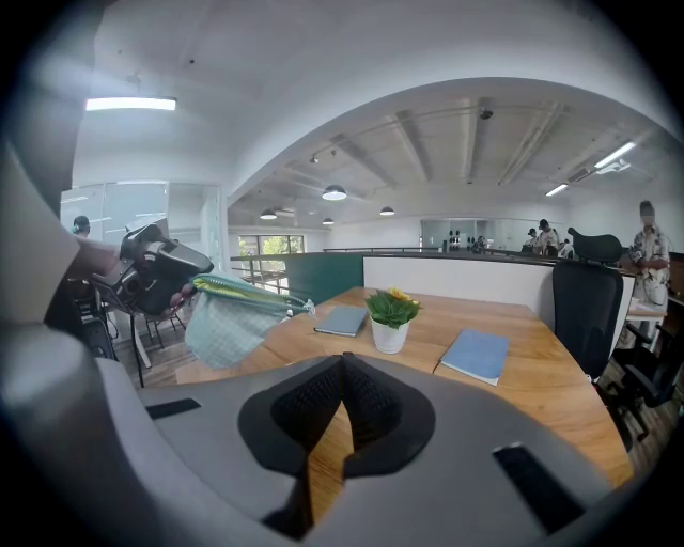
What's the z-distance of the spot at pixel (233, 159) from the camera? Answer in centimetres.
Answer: 226.4 cm
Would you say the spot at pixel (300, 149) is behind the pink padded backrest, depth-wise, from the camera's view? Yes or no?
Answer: not in view
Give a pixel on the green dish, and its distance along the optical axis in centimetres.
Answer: no green dish visible
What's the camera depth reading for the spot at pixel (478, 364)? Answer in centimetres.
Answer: 29.3 cm
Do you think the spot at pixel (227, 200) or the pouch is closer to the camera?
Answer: the pouch
